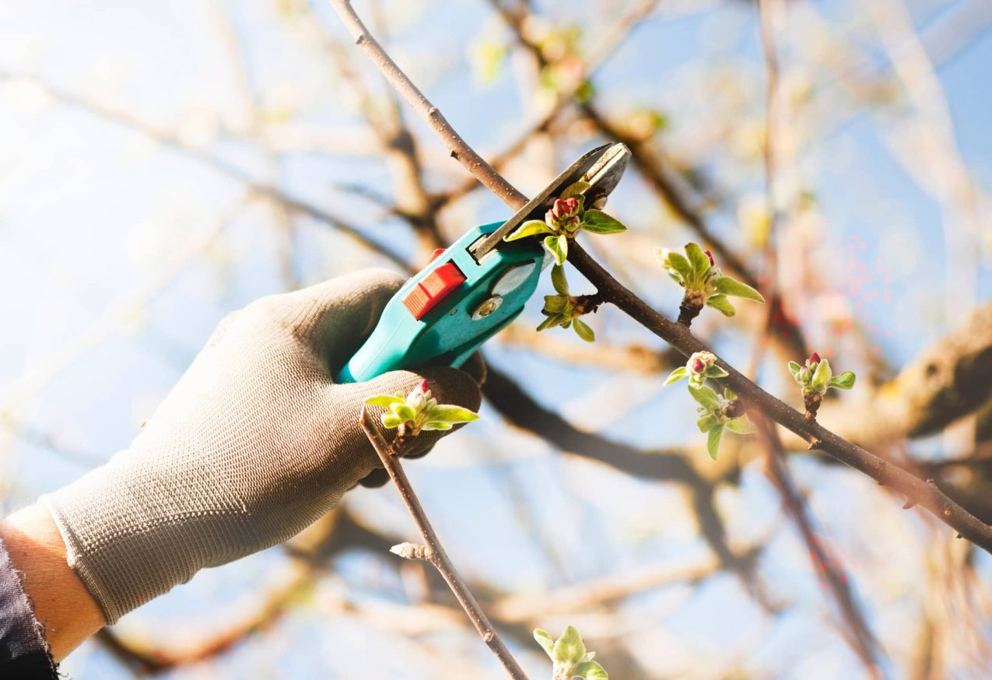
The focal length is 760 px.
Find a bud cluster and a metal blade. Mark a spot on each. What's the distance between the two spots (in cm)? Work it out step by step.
Bud cluster: pixel (418, 411), depth ≈ 27.3 cm
Metal blade: pixel (580, 170), depth ≈ 27.2 cm
Offset in the image plane ≈ 10.3 cm
Depth offset = 27.3 − 27.2 = 0.1 cm
Distance = √(offset in the image plane² + depth offset²) = √(10.3² + 0.1²) = 10.3 cm
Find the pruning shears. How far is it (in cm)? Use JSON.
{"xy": [475, 281], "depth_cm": 29.8}
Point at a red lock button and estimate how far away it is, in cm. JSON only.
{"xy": [433, 289], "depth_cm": 30.1}
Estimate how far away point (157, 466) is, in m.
0.306
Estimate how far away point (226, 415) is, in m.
0.325
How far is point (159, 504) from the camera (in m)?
0.299
